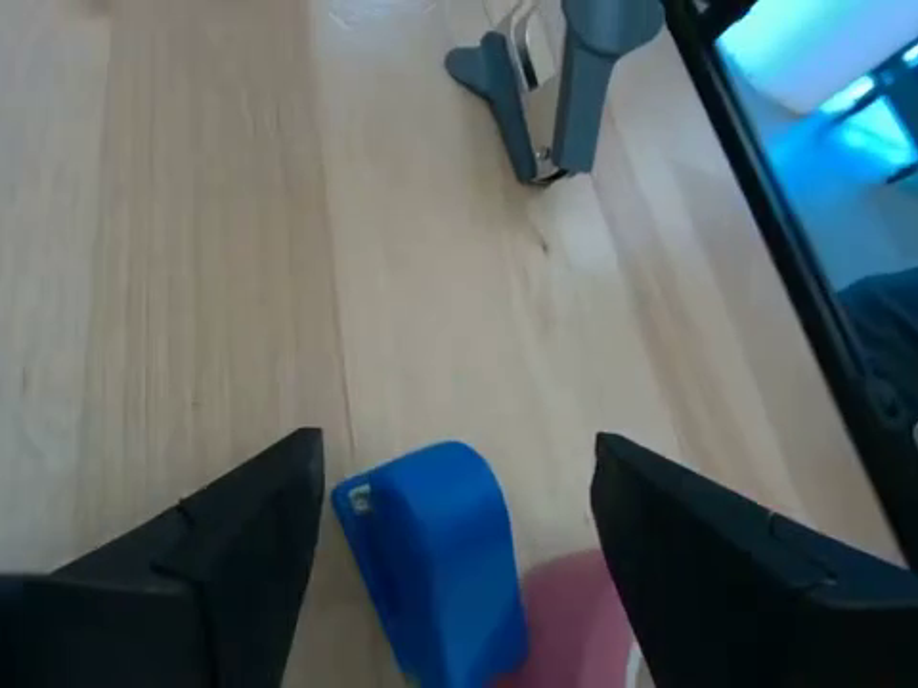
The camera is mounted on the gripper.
The grey stapler remover at (582, 106) doesn't move. Which direction in the frame, up or down, does the small blue stapler at (437, 545) have to travel to reach it? Answer: up
Compared with the small blue stapler at (437, 545), is the grey stapler remover at (582, 106) closer to the camera or farther from it? Answer: farther
As pictured, is the grey stapler remover at (582, 106) to the left or the right of the gripper fingers? Answer: right
Across the image, toward the small blue stapler at (437, 545), which way does the grey stapler remover at (582, 106) need to go? Left or right? Answer: left
